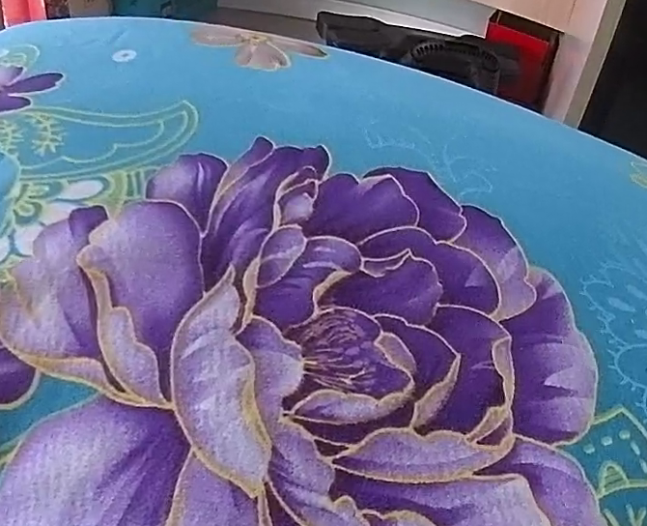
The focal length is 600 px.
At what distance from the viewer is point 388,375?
17.0 centimetres

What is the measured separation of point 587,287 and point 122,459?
0.566 ft

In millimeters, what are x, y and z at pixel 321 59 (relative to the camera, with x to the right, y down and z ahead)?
(1, -116, 322)

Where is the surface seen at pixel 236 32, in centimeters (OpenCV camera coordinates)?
(-4.8, -14.4, 34.2)

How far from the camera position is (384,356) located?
17.5 cm

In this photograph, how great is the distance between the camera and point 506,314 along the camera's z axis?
195 mm

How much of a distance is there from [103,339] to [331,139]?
0.14 meters

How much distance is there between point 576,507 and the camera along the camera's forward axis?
0.479 ft

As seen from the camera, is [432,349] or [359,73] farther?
[359,73]

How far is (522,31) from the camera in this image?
124.4 cm

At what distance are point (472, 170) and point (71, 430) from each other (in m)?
0.19

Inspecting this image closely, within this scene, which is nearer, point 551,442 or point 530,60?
point 551,442

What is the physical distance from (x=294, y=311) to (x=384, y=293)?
3.1 cm

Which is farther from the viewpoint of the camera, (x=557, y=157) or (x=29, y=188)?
(x=557, y=157)

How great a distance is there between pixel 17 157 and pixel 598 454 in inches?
9.84

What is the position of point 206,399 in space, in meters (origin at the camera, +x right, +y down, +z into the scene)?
(-0.032, 0.037, 0.156)

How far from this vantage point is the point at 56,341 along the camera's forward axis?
0.16 meters

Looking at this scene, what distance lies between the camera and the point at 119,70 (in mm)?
299

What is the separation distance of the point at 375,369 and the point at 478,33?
4.702 feet

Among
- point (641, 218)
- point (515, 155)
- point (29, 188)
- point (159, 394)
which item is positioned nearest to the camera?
point (159, 394)

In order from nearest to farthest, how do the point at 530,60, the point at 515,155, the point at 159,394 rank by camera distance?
the point at 159,394
the point at 515,155
the point at 530,60

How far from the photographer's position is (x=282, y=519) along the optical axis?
13.4 centimetres

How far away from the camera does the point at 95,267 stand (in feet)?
0.62
